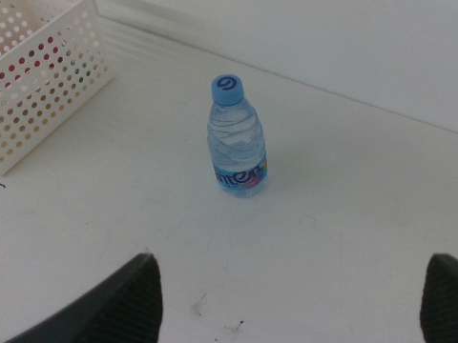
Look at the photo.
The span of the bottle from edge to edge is 63mm.
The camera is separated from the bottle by 459mm.
